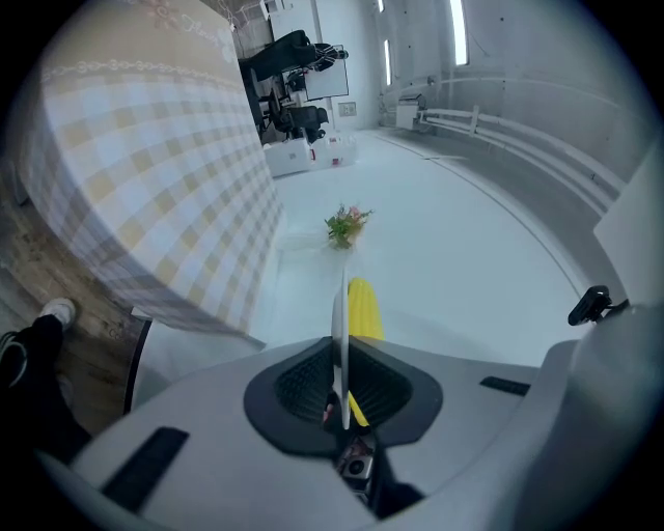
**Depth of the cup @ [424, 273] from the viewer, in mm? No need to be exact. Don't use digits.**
Cup not found

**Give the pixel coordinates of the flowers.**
[346, 224]

